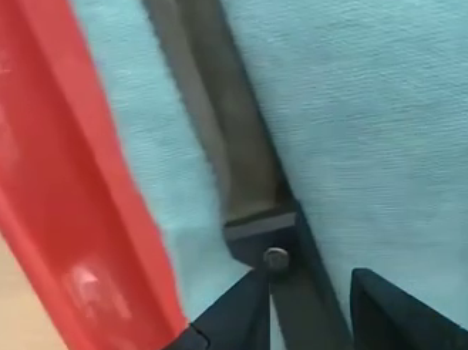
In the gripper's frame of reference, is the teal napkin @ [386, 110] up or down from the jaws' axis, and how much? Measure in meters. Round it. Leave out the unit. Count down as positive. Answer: -0.04
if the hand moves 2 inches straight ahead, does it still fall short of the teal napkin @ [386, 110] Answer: No.
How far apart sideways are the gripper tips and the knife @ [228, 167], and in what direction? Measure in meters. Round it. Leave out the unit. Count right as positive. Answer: -0.02
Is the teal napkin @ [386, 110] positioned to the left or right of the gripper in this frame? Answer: right
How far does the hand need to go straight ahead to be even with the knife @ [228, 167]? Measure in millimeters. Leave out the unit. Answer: 31
